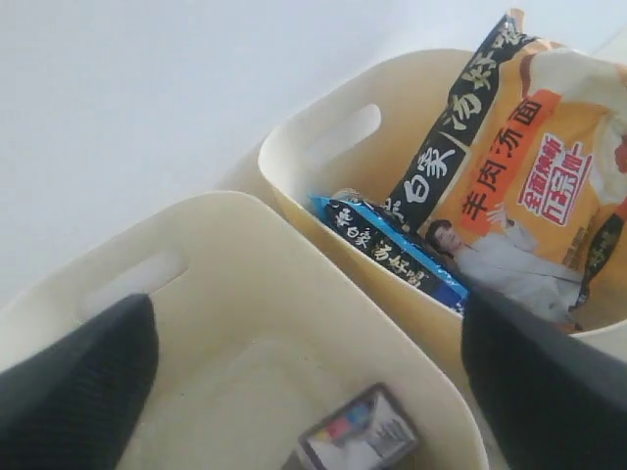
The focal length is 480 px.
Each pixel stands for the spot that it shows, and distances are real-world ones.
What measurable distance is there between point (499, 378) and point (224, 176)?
9.75 inches

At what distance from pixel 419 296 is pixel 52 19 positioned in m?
0.219

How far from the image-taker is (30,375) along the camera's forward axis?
0.252ft

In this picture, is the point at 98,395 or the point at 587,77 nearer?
the point at 98,395

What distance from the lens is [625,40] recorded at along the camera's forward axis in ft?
1.931

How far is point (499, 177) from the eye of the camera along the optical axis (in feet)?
0.918

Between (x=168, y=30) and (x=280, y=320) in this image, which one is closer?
(x=168, y=30)

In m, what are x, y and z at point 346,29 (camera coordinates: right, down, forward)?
(0.024, -0.127, 0.334)

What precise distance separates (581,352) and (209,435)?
304mm

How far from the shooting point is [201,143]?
30.3 centimetres

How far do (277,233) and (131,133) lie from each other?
103 mm

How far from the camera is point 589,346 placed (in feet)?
0.277

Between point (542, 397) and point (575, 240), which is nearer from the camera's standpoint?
point (542, 397)

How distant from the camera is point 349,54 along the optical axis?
0.343 metres

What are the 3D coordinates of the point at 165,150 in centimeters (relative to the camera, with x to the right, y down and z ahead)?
(-8.8, -3.8, 29.1)

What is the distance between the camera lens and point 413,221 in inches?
12.45

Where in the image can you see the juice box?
(358,441)

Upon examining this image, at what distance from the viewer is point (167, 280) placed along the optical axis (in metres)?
0.331
